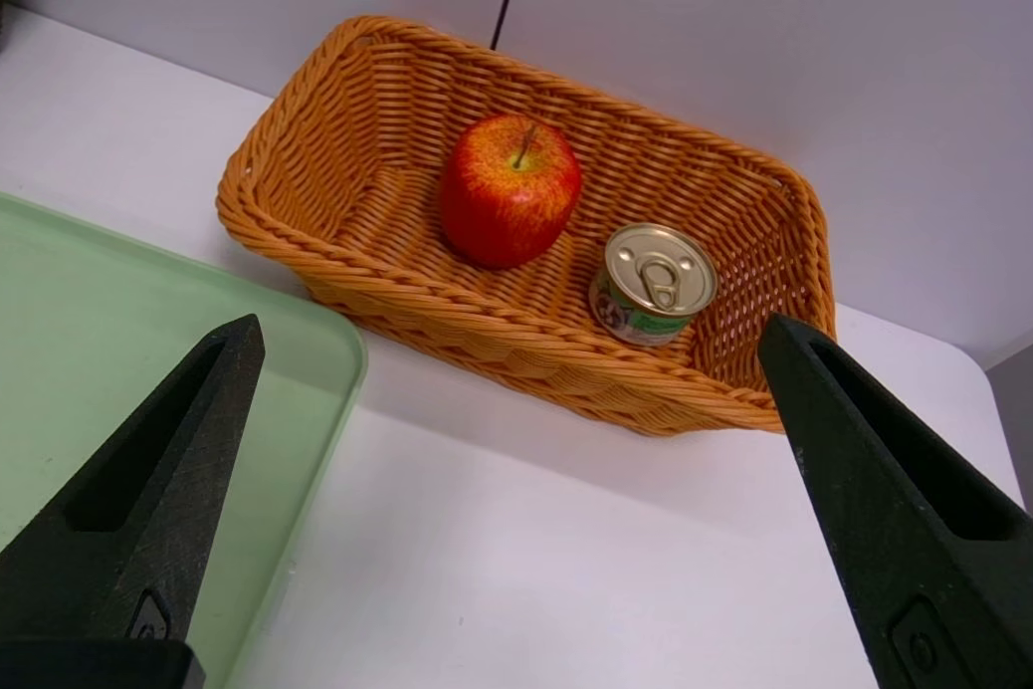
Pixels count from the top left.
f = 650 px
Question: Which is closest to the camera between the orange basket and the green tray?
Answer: green tray

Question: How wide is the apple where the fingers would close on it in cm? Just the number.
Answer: 7.1

